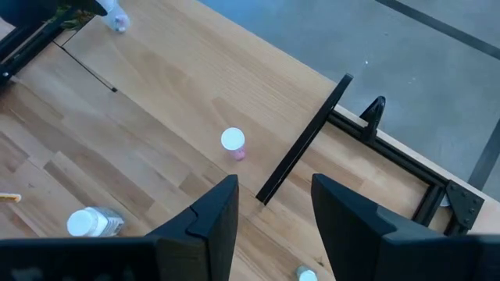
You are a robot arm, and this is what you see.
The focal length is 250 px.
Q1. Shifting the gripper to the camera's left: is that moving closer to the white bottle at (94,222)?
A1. yes

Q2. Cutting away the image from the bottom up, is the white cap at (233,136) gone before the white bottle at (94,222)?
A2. no

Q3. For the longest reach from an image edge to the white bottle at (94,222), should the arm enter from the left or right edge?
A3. right

